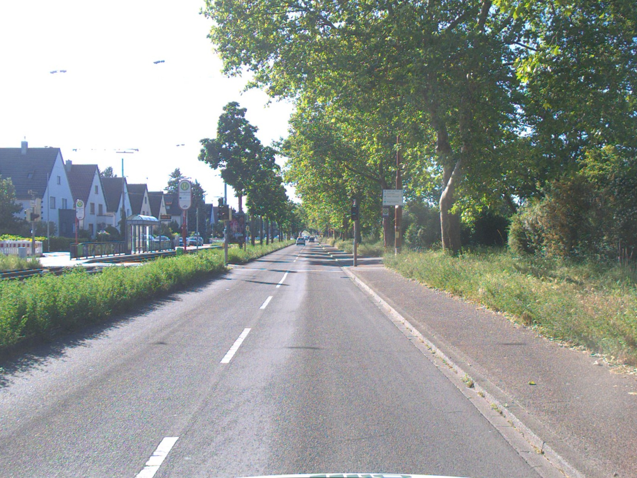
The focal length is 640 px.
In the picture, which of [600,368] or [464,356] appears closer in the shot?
[600,368]

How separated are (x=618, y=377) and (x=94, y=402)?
16.9 feet

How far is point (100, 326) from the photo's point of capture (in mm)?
10874

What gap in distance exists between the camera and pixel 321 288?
1897 cm

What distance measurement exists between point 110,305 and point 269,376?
20.1 ft

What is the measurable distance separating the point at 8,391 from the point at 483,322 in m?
7.29

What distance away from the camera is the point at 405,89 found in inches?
580

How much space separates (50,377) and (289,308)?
6.89 metres

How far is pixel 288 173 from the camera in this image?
62.7 m

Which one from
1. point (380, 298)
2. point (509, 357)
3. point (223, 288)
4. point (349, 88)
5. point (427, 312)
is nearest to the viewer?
point (509, 357)

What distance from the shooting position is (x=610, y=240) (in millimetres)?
22007

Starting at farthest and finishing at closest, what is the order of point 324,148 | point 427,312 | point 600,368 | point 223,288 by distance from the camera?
point 324,148
point 223,288
point 427,312
point 600,368

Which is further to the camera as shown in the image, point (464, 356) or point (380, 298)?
point (380, 298)

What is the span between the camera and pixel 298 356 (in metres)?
8.30

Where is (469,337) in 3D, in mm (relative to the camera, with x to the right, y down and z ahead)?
(2171, 1359, 9246)

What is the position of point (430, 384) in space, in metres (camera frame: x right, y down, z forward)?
(1.18, 1.44, 6.71)

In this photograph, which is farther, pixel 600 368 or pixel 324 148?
pixel 324 148

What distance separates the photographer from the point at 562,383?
6.39 metres

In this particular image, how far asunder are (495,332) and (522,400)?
12.7 ft

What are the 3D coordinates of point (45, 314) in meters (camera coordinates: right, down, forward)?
(-4.01, 1.05, 9.52)

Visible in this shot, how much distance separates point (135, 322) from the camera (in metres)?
11.5

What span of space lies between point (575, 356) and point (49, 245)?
5896cm

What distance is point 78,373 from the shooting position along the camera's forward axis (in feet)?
24.0
